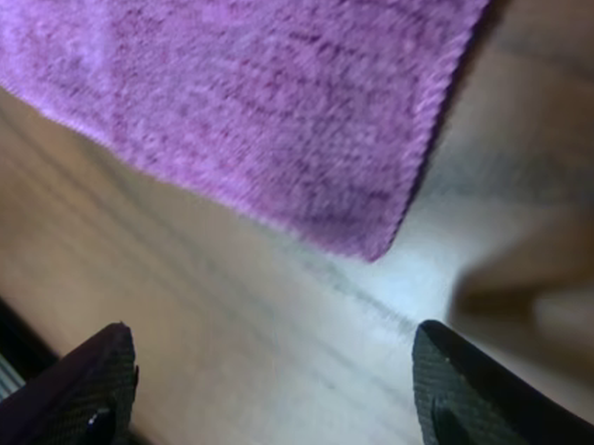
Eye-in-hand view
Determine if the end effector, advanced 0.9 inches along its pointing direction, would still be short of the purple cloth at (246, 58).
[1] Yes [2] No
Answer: [1] Yes
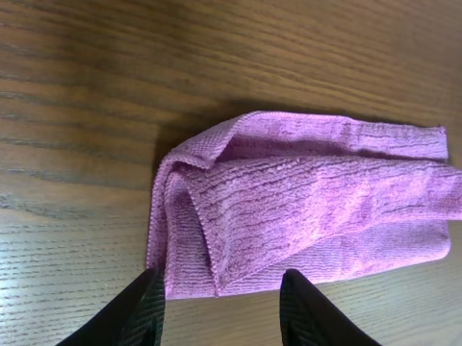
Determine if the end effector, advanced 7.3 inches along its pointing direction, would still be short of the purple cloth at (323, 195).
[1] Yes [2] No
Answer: [2] No
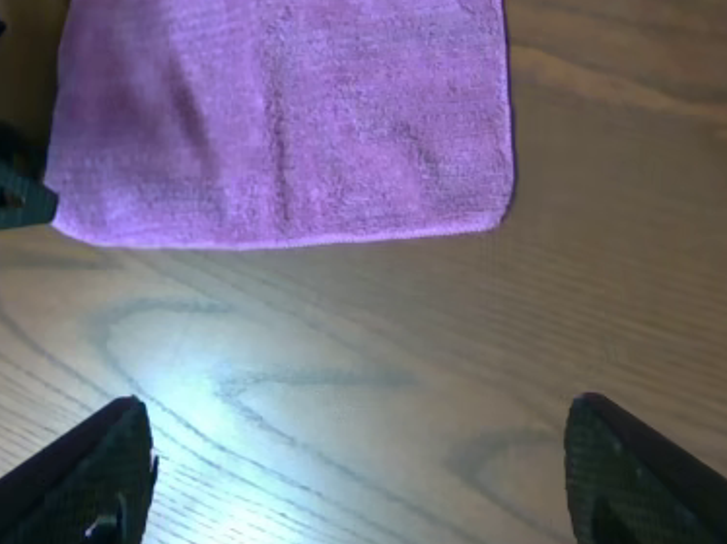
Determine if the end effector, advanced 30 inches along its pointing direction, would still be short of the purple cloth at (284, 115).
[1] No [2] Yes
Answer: [1] No
